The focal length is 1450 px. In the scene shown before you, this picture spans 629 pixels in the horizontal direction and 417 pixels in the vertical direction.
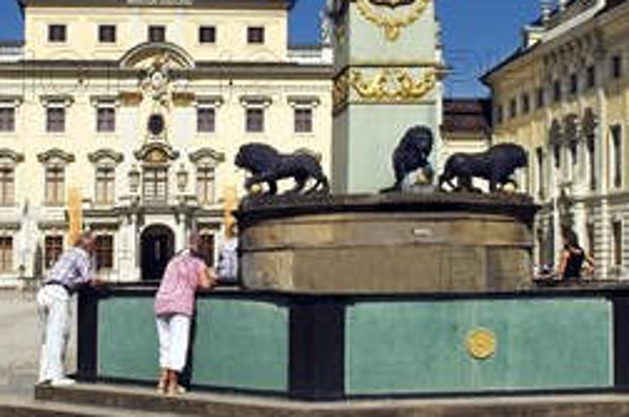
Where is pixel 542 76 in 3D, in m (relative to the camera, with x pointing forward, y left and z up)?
(66.55, -10.30, 6.01)

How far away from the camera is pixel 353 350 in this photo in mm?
10222

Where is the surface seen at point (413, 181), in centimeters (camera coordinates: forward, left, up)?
(1332, -89, 25)

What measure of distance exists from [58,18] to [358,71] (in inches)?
2071

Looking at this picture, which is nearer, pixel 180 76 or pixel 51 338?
pixel 51 338

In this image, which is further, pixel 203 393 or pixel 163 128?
pixel 163 128

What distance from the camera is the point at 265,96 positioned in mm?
66026

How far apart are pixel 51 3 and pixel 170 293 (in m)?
55.1

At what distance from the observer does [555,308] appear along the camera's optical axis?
10.6 meters

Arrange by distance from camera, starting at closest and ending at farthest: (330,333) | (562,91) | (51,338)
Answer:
(330,333)
(51,338)
(562,91)

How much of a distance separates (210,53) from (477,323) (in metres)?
55.8

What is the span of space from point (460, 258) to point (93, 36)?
177ft

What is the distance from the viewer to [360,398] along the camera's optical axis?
33.7ft

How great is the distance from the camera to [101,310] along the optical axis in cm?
1194

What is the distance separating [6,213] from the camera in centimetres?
6404

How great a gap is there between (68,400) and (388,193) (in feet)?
10.5

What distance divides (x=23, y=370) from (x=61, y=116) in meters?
49.2

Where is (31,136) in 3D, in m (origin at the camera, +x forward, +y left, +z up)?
(64.72, 12.81, 3.26)

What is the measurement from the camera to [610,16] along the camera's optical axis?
55473mm

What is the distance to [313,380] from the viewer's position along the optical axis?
10151mm

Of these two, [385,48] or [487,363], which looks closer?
[487,363]

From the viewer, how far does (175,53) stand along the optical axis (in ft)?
211

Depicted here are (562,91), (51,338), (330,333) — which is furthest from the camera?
(562,91)
